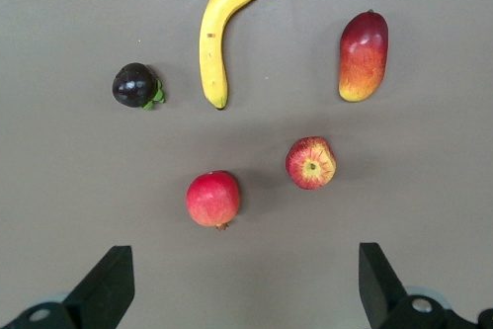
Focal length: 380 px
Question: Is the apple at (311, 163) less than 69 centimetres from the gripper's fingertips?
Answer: Yes.

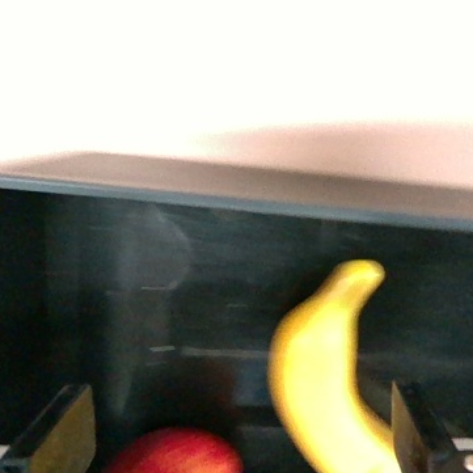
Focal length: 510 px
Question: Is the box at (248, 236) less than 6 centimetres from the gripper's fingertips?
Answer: No.

